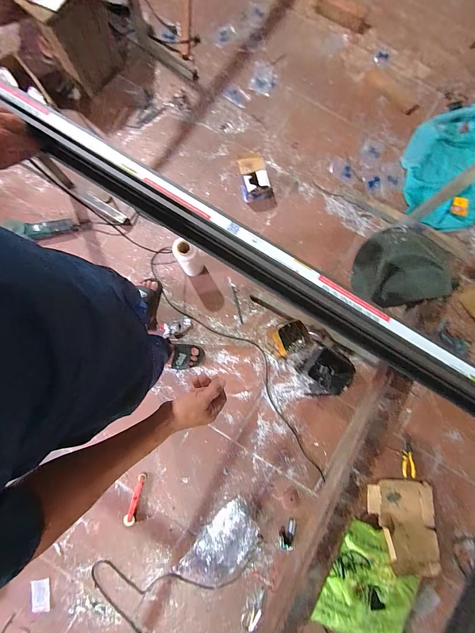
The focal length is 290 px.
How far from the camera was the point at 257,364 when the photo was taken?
129.9cm

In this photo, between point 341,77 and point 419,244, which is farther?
point 341,77

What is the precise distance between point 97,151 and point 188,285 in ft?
2.975

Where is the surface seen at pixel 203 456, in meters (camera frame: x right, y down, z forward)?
(-0.148, 0.614, 1.266)

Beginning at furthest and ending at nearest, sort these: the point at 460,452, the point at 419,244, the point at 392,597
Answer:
the point at 460,452, the point at 392,597, the point at 419,244

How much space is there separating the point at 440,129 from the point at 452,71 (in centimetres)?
36.4

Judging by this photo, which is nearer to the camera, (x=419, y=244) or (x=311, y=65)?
(x=419, y=244)

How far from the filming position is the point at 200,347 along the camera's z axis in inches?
51.65

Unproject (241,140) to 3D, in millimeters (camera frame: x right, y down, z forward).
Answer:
(18, -872, 1421)

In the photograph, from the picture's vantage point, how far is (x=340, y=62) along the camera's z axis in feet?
4.938

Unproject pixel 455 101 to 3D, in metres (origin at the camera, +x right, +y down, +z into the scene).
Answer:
(1.120, -1.104, 1.481)

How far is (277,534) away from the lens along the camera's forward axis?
119.0 cm

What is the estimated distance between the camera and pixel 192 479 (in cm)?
125.0

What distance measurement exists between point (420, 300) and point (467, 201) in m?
1.276

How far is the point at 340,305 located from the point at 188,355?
0.957m

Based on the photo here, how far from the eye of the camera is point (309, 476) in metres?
1.210

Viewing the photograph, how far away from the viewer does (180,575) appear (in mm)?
1211

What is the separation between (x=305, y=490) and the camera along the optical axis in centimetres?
120.2

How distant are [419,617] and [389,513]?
406mm

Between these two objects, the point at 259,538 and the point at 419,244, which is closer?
the point at 419,244

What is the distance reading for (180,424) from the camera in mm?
481

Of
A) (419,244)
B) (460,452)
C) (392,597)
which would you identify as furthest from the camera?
(460,452)

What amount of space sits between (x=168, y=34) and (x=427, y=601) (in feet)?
9.283
